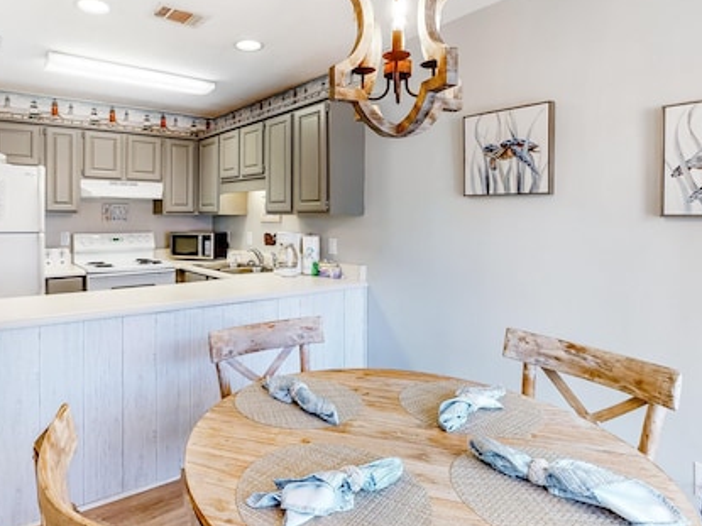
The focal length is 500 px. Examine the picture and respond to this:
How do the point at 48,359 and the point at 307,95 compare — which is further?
the point at 307,95

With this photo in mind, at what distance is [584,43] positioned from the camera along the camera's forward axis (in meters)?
2.05

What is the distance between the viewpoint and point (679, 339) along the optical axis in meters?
1.83

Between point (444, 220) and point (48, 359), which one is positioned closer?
point (48, 359)

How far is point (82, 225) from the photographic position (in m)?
4.53

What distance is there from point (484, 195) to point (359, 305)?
109cm

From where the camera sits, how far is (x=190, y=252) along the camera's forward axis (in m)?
4.90

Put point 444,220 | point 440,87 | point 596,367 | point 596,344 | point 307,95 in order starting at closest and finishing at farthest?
point 440,87, point 596,367, point 596,344, point 444,220, point 307,95

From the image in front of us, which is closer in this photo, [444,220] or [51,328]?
[51,328]

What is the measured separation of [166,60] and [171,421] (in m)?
2.22

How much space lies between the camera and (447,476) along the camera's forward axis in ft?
3.44

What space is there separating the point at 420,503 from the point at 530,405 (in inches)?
24.8

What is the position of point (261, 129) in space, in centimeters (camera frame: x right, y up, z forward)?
(-66, 99, 367)

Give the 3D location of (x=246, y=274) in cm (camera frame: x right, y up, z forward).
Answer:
(-78, -9, 370)

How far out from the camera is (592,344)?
6.79ft

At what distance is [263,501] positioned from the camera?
36.5 inches

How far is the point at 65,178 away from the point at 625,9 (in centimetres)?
407

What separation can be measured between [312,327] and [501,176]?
3.74ft

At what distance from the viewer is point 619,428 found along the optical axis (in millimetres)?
2044

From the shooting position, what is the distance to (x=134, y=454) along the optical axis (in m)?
2.34

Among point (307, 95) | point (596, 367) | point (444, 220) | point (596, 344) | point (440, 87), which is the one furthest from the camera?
point (307, 95)

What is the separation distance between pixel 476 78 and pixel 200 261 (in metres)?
3.22

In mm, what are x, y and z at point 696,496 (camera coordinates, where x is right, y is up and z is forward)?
(1252, -846, 1810)
